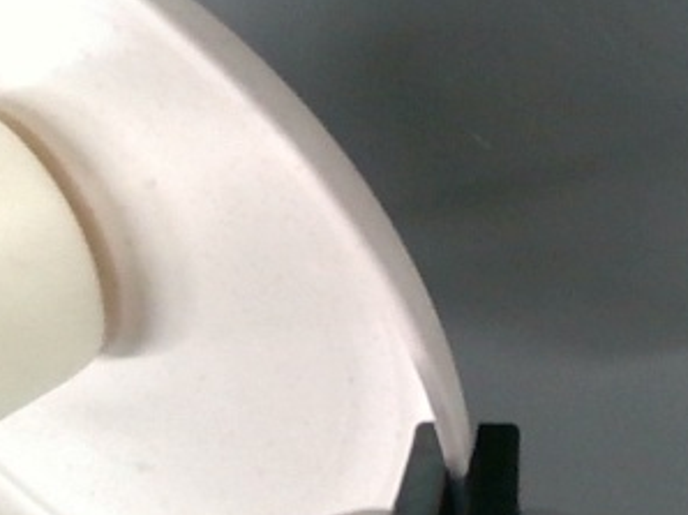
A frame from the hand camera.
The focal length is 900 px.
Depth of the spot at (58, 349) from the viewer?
210 millimeters
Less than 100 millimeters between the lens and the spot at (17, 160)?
no
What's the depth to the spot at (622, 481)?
390 millimeters
